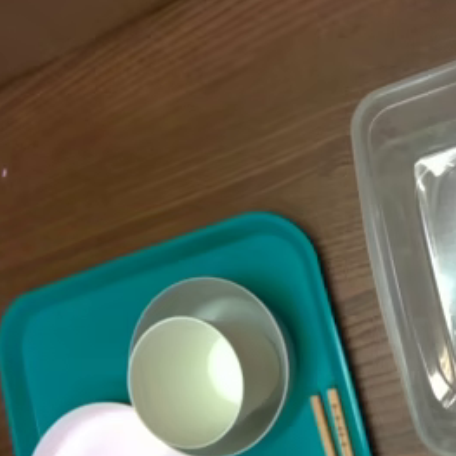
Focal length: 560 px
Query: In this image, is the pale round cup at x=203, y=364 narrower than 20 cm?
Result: yes
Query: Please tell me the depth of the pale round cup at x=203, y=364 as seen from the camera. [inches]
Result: 12.8
